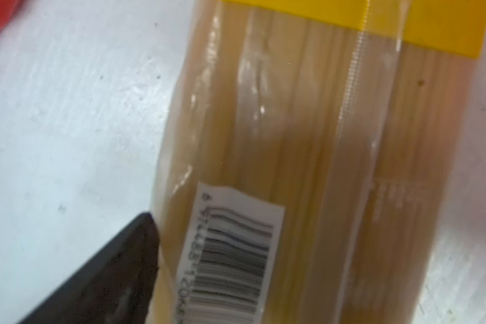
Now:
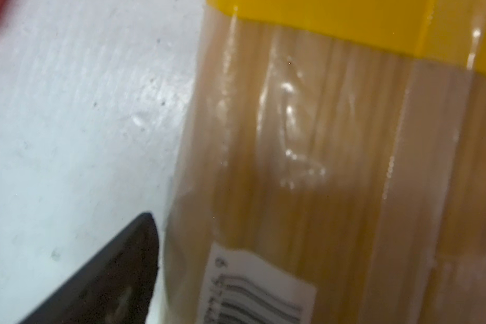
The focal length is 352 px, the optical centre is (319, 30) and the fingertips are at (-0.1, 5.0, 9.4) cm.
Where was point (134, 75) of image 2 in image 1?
[135, 53]
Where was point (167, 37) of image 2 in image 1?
[164, 22]
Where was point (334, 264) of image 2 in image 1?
[298, 189]
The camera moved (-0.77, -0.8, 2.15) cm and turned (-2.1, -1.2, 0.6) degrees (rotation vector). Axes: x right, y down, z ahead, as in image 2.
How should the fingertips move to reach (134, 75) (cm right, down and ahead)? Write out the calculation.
Match in image 1: (135, 53)
Lens distortion: small
With the camera's turn undone = (135, 53) rotated by (2.1, 1.2, -0.6) degrees = (145, 42)
Disparity in y = 42 − 75 = -33 px
Pixels from centre = 42 − 30 = 12 px
Depth = (focal length × move down − pixels from centre × move ahead) / disparity = (352 × (-0.8) − 12 × 2.15) / (-33) = (-281.6 − 25.8) / (-33) = -307.4 / (-33) = 9.3 cm
Right of the camera = (x − centre x) × depth / focal length = (134 − 319) × 9.3 / 352 = -4.9 cm
Down from the camera = (y − centre y) × depth / focal length = (75 − 30) × 9.3 / 352 = 1.2 cm
Offset = (right, down, depth) − fingertips = (-4.9, 1.2, 9.3) − (-0.1, 5.0, 9.4) = (-4.8, -3.8, -0.1) cm
Between the fingers? no
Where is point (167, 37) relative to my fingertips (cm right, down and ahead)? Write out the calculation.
Match in image 1: (164, 22)
Lens distortion: small
With the camera's turn undone = (164, 22) rotated by (2.1, 1.2, -0.6) degrees = (172, 11)
Disparity in y = 11 − 37 = -26 px
Pixels from centre = 11 − 30 = -19 px
Depth = (focal length × move down − pixels from centre × move ahead) / disparity = (352 × (-0.8) − (-19) × 2.15) / (-26) = (-281.6 − (-40.85)) / (-26) = -240.75 / (-26) = 9.3 cm
Right of the camera = (x − centre x) × depth / focal length = (167 − 319) × 9.3 / 352 = -4.0 cm
Down from the camera = (y − centre y) × depth / focal length = (37 − 30) × 9.3 / 352 = 0.2 cm
Offset = (right, down, depth) − fingertips = (-4.0, 0.2, 9.3) − (-0.1, 5.0, 9.4) = (-3.9, -4.8, -0.1) cm
Between the fingers? no
